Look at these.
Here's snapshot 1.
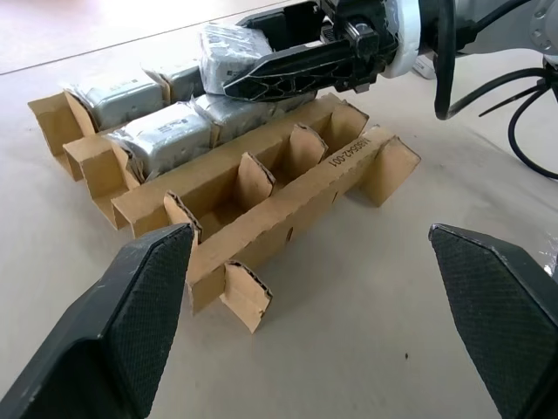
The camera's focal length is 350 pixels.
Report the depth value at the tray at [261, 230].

0.172 m

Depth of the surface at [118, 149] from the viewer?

0.173 m

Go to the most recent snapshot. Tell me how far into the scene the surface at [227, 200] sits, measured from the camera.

0.214 m

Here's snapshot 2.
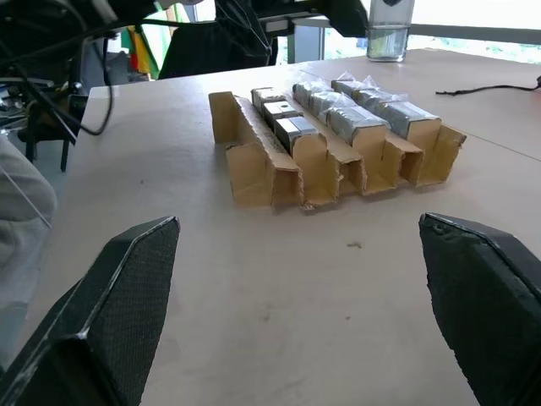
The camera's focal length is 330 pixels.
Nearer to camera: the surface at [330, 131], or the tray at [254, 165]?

The tray at [254, 165]

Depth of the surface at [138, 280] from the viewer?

0.072 m

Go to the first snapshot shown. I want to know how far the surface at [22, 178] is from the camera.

0.203 m

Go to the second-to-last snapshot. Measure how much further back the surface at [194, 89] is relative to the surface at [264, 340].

0.052 m

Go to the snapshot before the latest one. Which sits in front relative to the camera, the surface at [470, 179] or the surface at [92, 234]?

The surface at [92, 234]

